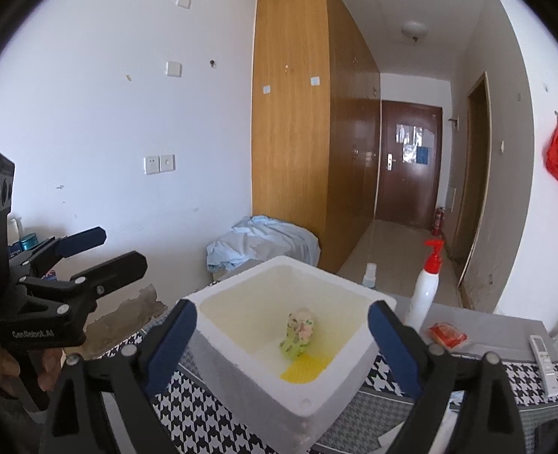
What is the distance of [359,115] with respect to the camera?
1921 millimetres

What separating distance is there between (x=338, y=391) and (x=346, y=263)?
2.204m

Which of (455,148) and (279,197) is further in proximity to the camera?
(455,148)

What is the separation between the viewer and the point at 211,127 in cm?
125.1

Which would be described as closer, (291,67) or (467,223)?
(291,67)

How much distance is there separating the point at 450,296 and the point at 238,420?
210.5 cm

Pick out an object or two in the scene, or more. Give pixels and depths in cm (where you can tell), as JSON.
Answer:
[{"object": "white foam box", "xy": [252, 373], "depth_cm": 14.2}, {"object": "white pump bottle", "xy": [427, 290], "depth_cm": 29.3}, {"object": "red packet", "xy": [446, 334], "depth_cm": 30.9}, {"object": "small soft toy", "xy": [298, 333], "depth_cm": 29.1}, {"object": "black-and-white checked cloth", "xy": [203, 421], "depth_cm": 20.8}, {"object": "remote control", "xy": [543, 361]}]

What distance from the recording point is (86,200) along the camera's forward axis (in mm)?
716

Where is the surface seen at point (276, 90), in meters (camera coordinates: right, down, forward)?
(-0.023, -0.930, 1.368)

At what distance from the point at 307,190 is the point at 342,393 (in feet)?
4.527

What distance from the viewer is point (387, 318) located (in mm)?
87

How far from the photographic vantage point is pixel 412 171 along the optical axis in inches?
123.05

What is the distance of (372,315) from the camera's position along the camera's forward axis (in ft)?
0.332

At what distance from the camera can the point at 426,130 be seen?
2.810 metres

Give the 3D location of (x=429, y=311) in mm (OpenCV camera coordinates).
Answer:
(343, 187, 411)

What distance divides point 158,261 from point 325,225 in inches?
41.35

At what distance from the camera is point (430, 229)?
3185mm

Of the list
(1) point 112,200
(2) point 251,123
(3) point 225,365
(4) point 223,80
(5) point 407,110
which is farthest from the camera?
(5) point 407,110
